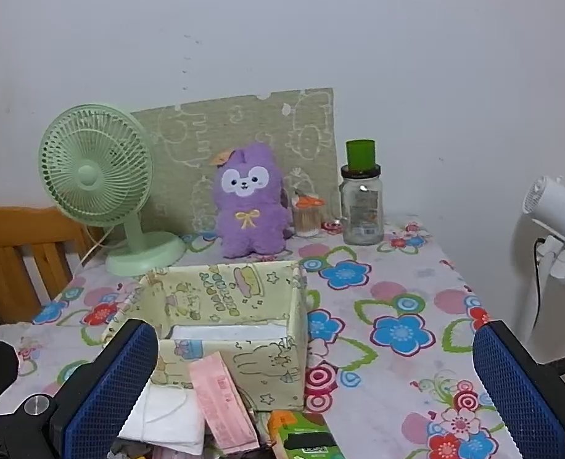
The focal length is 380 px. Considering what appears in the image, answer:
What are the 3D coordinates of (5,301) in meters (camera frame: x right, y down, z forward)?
(-0.834, 0.221, 0.901)

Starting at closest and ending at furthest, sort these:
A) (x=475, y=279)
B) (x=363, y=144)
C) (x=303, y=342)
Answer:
1. (x=303, y=342)
2. (x=363, y=144)
3. (x=475, y=279)

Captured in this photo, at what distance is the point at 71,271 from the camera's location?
0.89 meters

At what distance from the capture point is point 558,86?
676 millimetres

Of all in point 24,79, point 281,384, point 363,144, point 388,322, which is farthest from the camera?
point 24,79

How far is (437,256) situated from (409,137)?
27.4 centimetres

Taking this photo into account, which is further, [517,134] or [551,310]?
[551,310]

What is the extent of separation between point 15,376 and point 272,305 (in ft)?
1.18

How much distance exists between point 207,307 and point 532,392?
0.44m

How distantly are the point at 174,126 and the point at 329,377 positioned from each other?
23.14 inches

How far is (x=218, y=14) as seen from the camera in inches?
26.06

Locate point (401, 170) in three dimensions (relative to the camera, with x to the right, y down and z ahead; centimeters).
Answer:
(25.2, -12.5, 77.2)

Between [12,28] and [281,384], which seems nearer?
[281,384]

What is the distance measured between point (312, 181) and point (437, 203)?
28.6 cm

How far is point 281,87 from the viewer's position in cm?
71.8

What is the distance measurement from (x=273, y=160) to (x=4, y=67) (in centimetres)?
72.5

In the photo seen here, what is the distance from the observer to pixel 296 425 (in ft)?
0.97

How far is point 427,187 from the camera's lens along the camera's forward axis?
783 millimetres

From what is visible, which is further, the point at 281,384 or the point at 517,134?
the point at 517,134

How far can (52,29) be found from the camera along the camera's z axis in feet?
2.17

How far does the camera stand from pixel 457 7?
0.63 meters

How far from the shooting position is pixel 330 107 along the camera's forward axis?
730mm

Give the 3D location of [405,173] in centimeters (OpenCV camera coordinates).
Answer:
(26.1, -12.0, 77.4)
